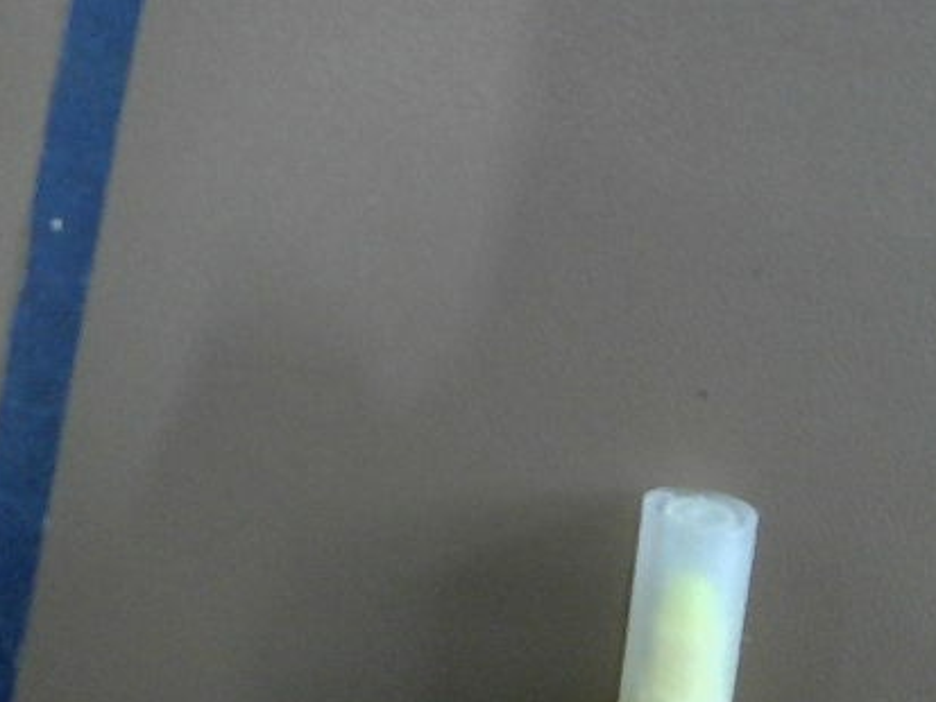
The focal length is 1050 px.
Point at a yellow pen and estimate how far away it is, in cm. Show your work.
Position in the image: (699, 537)
Opposite edges: (629, 629), (739, 643)
Apparent size = sqrt((739 - 629)**2 + (643 - 629)**2) = 111 px
Physical size ~ 1.5 cm
Distance = focal length * physical size / apparent size = 1050 * 1.5 / 111 = 14.2 cm
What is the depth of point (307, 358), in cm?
14.9
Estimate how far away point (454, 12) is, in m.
0.144
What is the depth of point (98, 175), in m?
0.147
